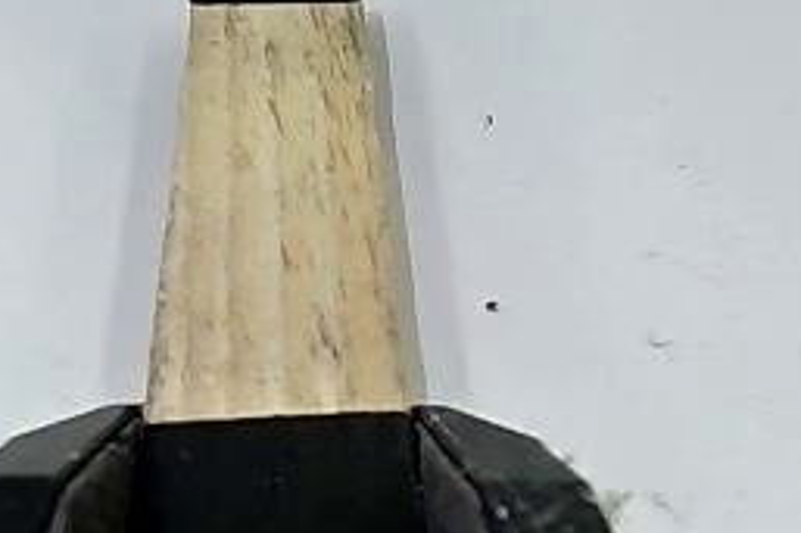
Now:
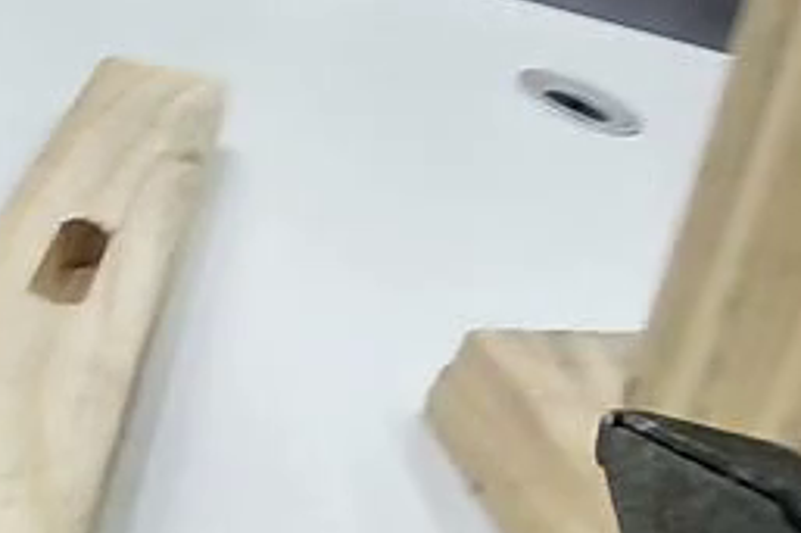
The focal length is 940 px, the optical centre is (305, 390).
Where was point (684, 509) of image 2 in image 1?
on the gripper
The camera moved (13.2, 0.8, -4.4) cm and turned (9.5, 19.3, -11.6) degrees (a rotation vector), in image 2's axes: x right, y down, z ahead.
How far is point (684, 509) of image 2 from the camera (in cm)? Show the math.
Match in image 1: it moves with the camera, so can't triangulate
Estimated depth ≈ 8.1 cm
